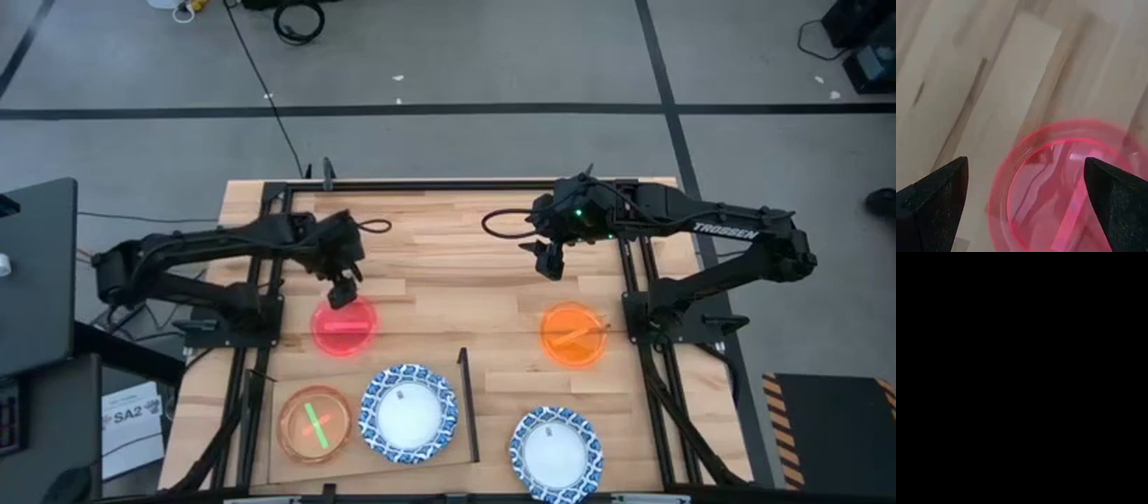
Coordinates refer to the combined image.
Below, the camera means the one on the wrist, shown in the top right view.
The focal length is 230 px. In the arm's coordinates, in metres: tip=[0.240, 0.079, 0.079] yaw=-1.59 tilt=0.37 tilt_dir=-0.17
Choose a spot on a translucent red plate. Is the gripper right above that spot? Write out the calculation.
Translucent red plate: at (1069, 187)
Going straight down, the gripper lands at: (1016, 153)
Error right in the picture ≈ 0.048 m
Error up in the picture ≈ -0.031 m
Picture right, in the arm's axes = (cos(yaw), sin(yaw)) = (cos(-1.59), sin(-1.59)) = (-0.019, -1.000)
Picture up, in the arm's axes = (-sin(yaw), cos(yaw)) = (1.000, -0.019)
Move = error right * picture right + error up * picture up = 0.048 * (-0.019, -1.000) + (-0.031) * (1.000, -0.019) = (-0.032, -0.047) m
New position = tip + move = (0.240, 0.079) + (-0.032, -0.047) = (0.208, 0.032) m
Distance to move = sqrt((-0.032)^2 + (-0.047)^2) = 0.057 m
Lined up (within 0.02 m)? 0.057 >= 0.02, so no
